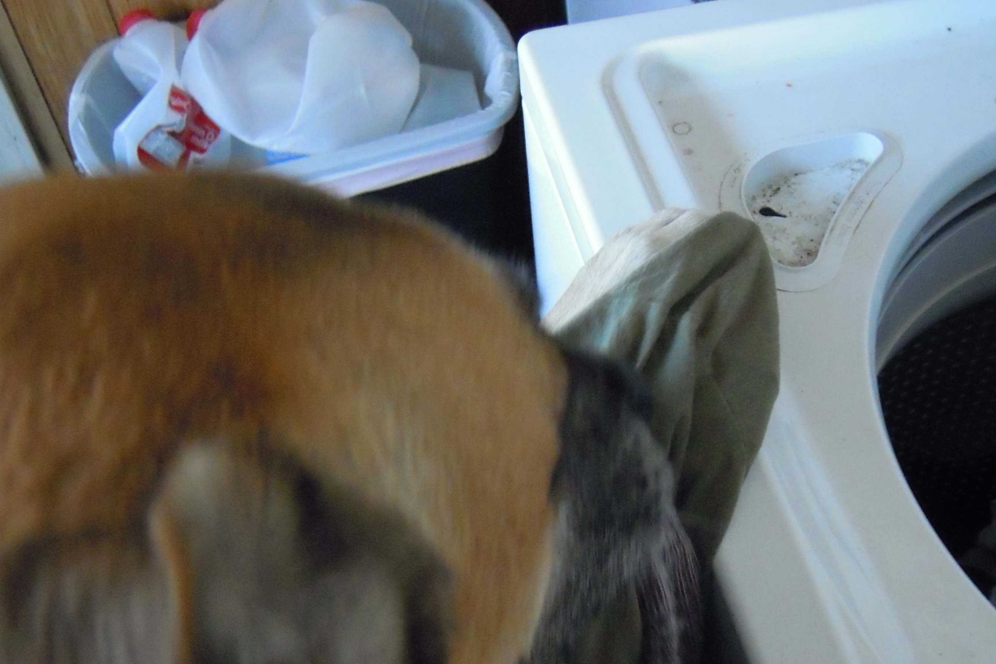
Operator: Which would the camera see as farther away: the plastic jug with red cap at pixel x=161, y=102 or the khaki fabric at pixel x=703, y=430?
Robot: It would be the plastic jug with red cap.
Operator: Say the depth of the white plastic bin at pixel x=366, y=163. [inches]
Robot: Depth: 39.5 in.
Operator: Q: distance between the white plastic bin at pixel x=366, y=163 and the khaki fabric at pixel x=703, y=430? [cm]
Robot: I get 53.1 cm.
